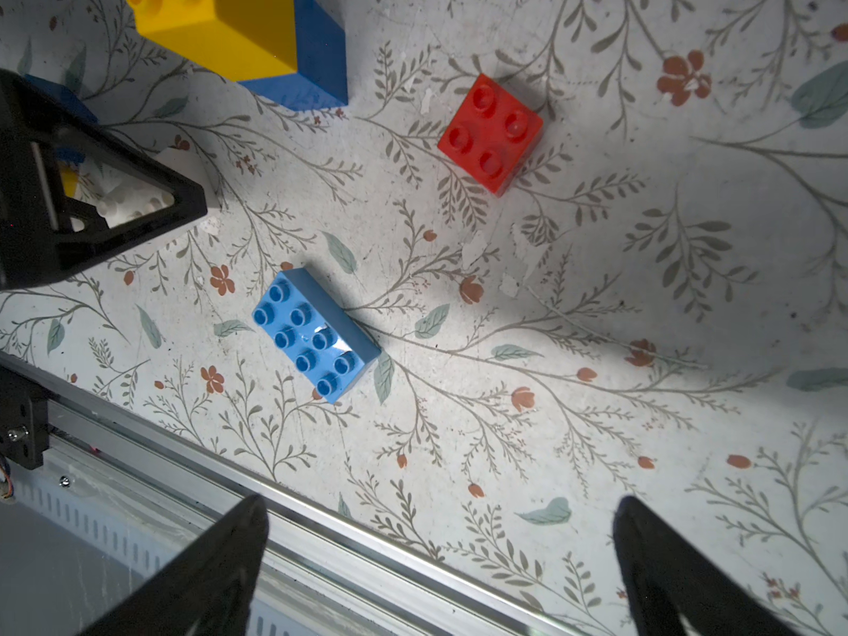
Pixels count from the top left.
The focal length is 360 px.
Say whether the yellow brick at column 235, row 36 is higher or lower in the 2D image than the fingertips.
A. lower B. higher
B
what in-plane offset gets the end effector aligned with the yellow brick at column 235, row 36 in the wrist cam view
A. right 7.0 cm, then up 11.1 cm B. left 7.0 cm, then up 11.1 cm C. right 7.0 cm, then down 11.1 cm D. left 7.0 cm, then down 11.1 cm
B
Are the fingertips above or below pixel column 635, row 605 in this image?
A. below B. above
B
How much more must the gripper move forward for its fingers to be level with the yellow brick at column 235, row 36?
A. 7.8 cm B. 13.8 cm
A
